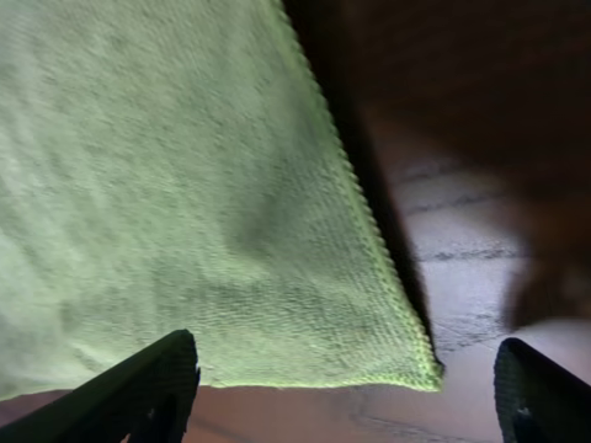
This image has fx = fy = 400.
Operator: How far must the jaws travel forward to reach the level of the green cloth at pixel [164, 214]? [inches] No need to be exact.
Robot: 2 inches
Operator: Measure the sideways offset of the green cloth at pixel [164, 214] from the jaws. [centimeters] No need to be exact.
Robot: 6 centimeters left
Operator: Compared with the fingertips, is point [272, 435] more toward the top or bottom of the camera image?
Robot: bottom
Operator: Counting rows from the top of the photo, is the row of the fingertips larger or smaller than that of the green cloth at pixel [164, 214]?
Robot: larger
